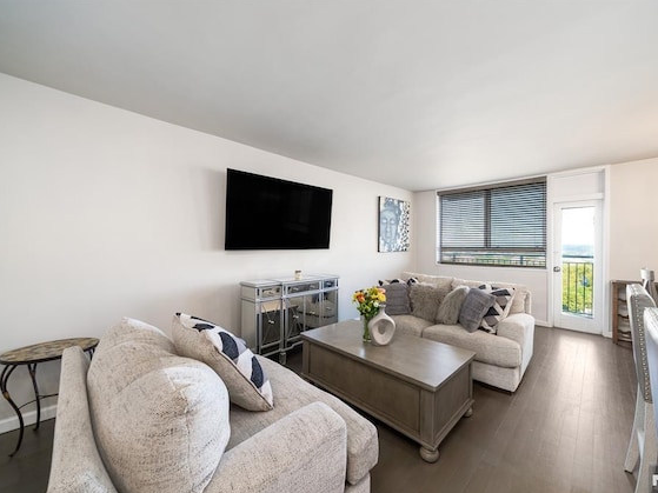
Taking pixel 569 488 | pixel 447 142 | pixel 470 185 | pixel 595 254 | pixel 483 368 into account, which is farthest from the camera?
pixel 470 185

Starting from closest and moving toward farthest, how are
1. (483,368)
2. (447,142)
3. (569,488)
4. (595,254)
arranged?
1. (569,488)
2. (483,368)
3. (447,142)
4. (595,254)

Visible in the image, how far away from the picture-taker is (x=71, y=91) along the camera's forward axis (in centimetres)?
216

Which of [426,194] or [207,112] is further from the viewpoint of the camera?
[426,194]

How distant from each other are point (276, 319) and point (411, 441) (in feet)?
5.76

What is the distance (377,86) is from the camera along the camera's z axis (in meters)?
1.86

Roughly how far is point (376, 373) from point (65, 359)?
1.70m

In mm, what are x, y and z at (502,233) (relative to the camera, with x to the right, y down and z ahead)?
(3054, -229, 4456)

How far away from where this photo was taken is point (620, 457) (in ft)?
4.87

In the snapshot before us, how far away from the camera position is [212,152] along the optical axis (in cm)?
291

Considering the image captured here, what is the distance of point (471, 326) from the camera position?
248cm

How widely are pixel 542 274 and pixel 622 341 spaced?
121 cm

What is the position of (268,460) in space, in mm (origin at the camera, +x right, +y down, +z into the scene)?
(-184, 683, 868)

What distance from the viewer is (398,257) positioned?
17.2ft

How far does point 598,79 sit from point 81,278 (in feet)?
13.1

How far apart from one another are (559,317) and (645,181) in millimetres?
2136

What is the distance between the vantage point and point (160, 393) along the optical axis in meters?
0.74

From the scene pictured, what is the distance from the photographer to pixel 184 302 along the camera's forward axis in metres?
2.74

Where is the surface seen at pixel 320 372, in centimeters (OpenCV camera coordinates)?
(-5, 109, 232)

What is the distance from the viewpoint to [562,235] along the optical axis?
386cm

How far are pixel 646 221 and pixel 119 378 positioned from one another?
17.7 feet

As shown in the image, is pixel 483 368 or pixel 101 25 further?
pixel 483 368

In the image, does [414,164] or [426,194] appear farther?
[426,194]
